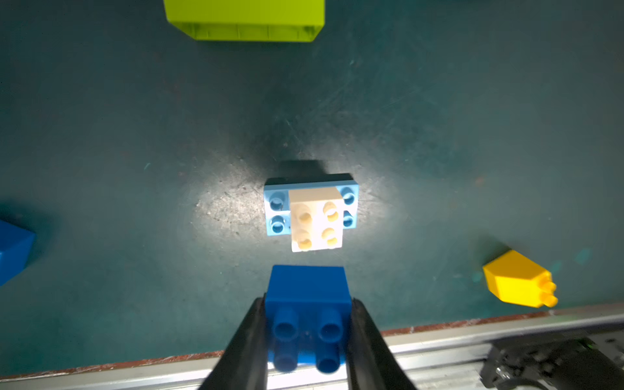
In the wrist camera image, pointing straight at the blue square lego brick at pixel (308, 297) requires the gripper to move up.
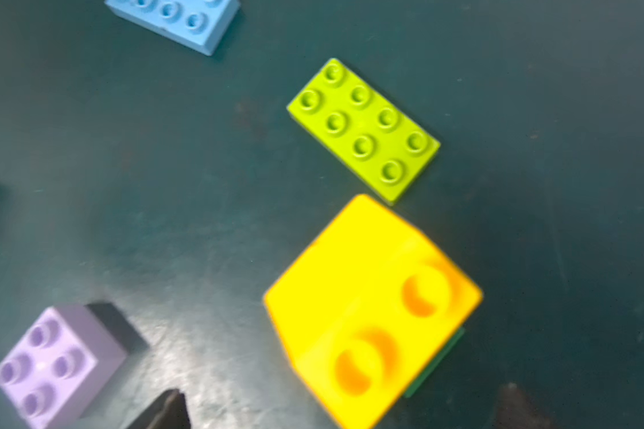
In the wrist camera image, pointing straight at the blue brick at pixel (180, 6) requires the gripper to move up.
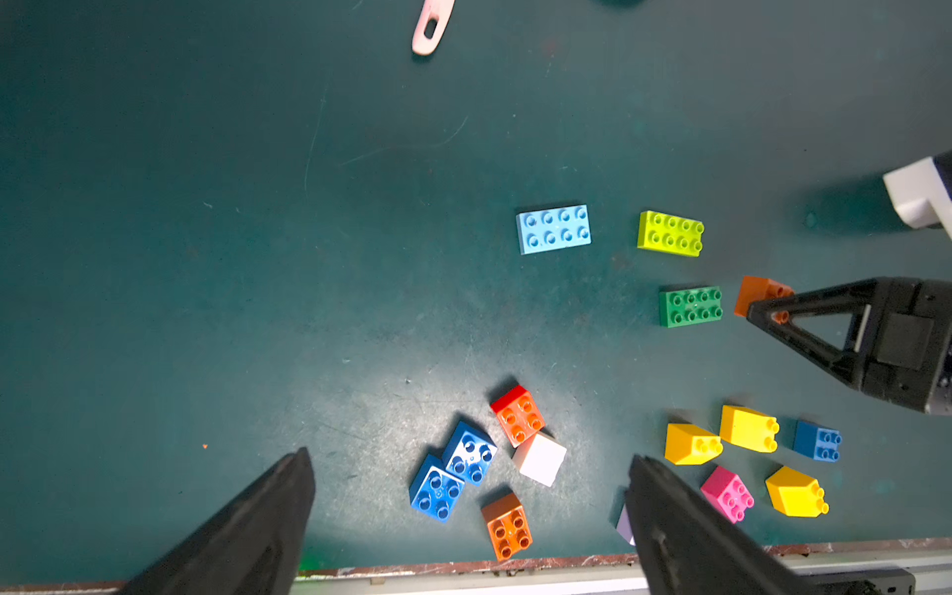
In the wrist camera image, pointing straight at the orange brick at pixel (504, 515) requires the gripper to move down.
